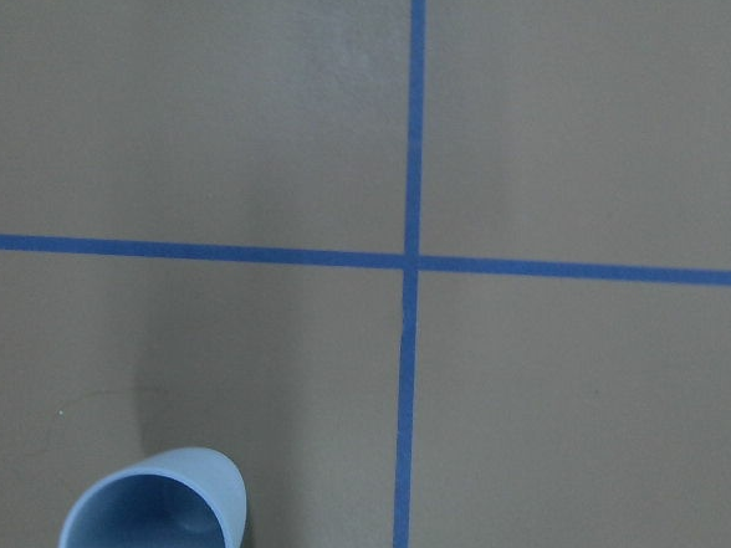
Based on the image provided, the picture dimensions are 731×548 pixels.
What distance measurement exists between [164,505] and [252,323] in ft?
0.418

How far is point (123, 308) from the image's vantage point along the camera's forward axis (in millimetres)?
373

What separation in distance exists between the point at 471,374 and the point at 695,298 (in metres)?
0.160

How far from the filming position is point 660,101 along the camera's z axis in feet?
1.294

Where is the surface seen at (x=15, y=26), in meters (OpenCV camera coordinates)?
(-0.234, -0.166, 0.382)

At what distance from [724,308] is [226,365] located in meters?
0.335

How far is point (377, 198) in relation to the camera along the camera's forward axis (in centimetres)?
38.3

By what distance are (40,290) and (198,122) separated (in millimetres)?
150

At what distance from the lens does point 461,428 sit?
0.375 metres

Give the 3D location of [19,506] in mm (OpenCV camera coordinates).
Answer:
(-221, 148, 362)

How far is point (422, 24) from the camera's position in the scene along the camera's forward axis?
39.2 centimetres

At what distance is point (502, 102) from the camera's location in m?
0.390

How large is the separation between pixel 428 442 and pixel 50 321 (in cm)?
25.8

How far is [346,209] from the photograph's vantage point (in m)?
0.382

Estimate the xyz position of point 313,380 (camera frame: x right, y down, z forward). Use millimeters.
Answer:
(-34, 70, 374)

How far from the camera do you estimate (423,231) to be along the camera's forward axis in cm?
38.3

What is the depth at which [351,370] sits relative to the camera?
37.5 cm

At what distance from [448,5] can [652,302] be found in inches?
9.61
